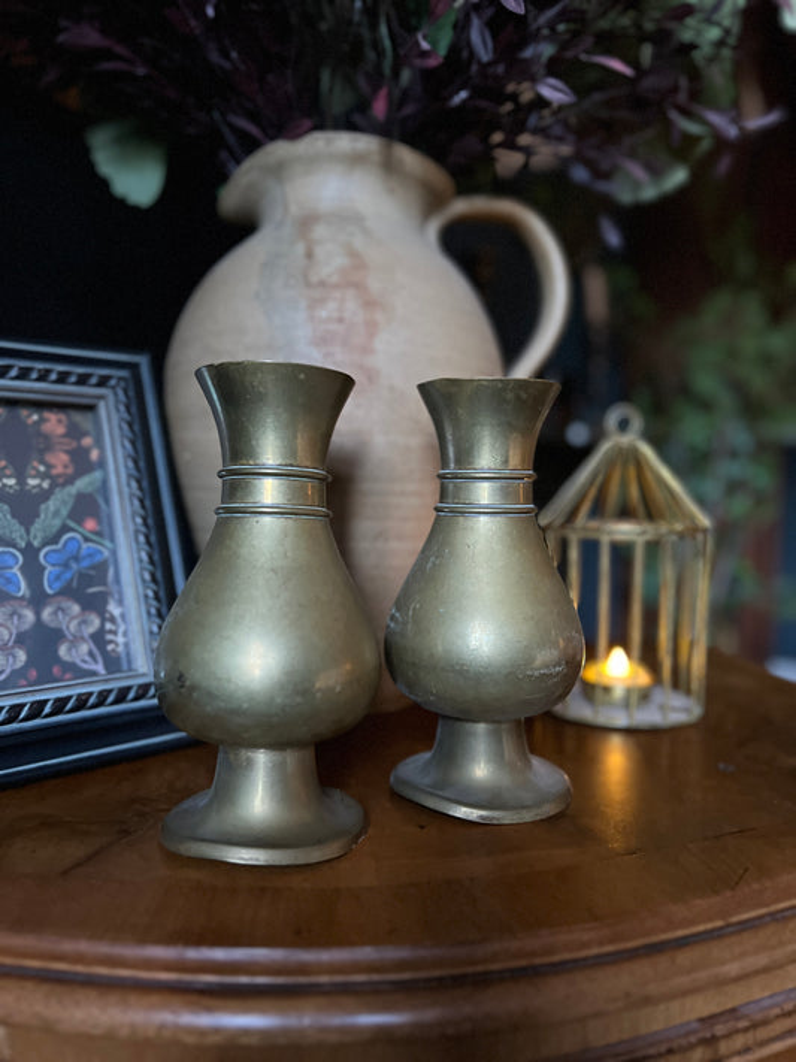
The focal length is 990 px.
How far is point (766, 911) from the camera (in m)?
0.325
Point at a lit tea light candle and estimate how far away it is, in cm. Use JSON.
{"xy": [617, 678], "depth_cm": 52.8}
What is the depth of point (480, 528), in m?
0.382
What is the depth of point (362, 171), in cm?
49.8
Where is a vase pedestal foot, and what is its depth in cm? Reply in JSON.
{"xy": [265, 811], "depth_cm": 35.2}
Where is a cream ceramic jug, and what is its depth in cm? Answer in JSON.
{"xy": [353, 321], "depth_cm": 46.9}
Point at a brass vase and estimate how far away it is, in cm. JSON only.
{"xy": [268, 631], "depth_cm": 33.8}
